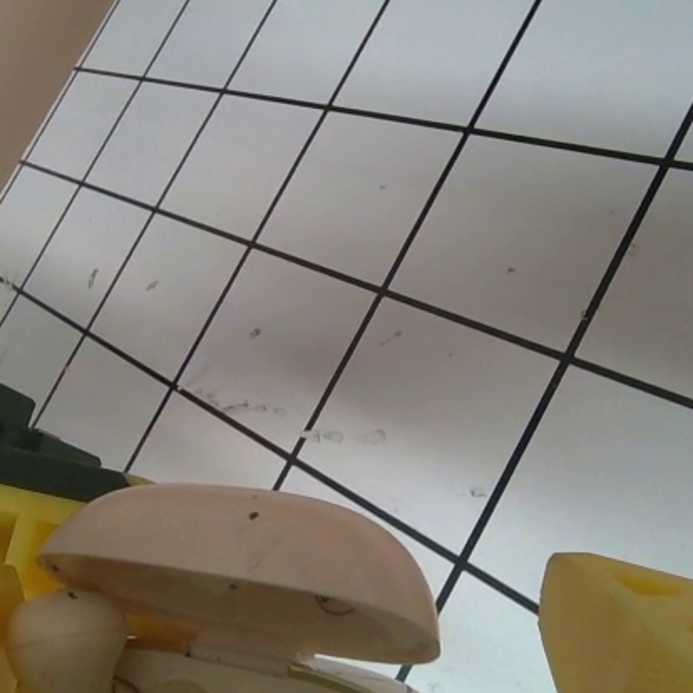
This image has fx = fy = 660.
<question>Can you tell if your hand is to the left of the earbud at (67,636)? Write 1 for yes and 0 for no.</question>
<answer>0</answer>
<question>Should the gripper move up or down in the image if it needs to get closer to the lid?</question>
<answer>up</answer>
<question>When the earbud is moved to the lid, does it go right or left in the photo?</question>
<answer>right</answer>
